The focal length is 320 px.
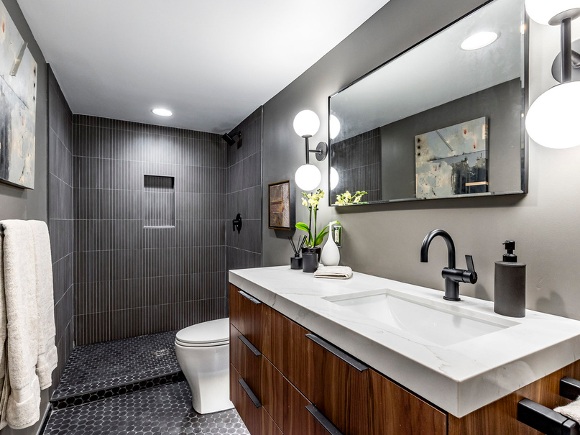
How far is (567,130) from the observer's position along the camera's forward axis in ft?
2.82

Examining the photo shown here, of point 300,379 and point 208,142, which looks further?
point 208,142

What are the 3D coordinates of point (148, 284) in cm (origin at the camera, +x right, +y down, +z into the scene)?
(-148, 70, 324)

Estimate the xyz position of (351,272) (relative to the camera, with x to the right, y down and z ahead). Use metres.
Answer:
(0.28, 0.26, 1.49)

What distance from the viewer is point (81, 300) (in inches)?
116

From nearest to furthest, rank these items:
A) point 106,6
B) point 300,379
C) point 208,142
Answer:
1. point 300,379
2. point 106,6
3. point 208,142

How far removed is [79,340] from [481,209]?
3427 mm

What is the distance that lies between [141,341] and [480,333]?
3.02 m

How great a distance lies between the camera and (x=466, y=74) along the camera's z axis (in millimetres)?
1187

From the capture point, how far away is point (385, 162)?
150cm

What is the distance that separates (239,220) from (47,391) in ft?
6.49

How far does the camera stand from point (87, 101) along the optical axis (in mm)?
2634

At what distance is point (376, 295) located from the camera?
1267mm

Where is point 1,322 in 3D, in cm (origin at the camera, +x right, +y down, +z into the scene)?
(-99, 36, 104)

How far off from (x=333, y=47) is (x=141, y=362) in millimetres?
2739

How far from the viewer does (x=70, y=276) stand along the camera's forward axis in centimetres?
278

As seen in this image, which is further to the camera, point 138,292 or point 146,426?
point 138,292

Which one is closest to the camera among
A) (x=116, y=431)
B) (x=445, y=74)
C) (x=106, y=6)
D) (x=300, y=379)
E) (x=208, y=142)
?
(x=300, y=379)

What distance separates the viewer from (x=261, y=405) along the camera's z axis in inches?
50.7

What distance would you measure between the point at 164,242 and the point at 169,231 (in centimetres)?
12

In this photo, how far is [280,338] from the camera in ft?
3.76

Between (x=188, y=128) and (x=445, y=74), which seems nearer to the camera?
(x=445, y=74)

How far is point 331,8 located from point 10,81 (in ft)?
4.74
